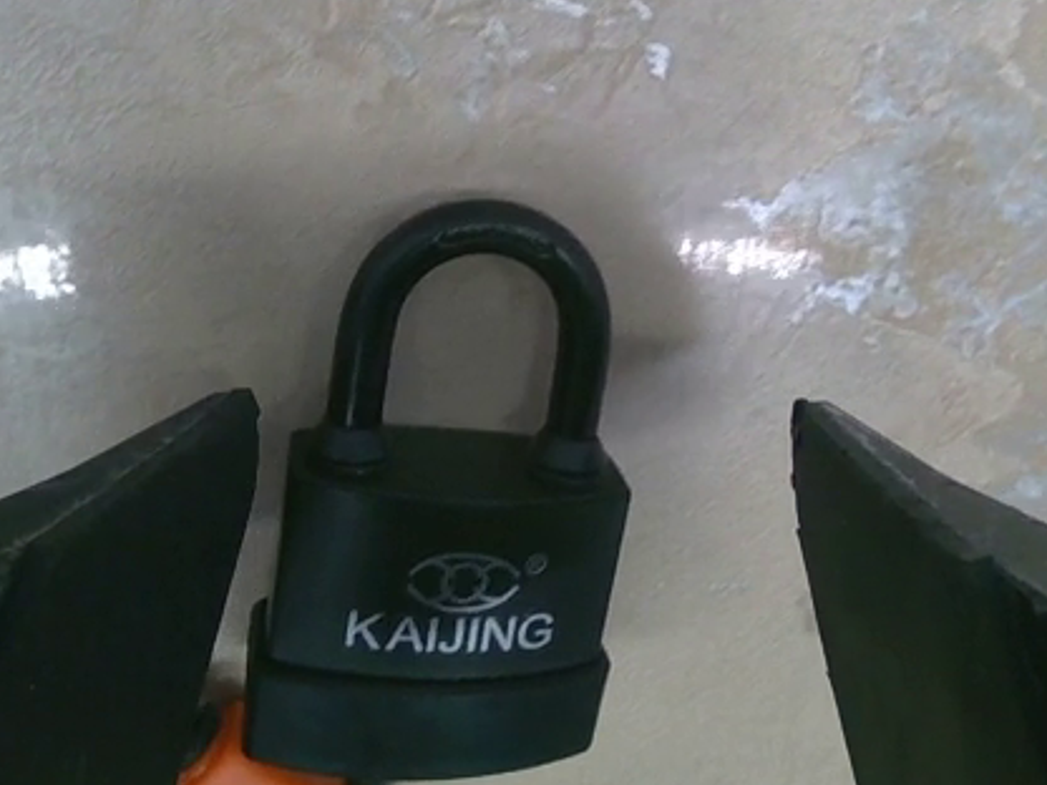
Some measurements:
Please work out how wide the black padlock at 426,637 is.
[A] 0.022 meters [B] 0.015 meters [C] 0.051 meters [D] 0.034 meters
C
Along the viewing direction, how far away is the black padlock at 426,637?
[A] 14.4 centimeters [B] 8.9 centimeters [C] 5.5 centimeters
A
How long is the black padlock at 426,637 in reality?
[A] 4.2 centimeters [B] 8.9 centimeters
B
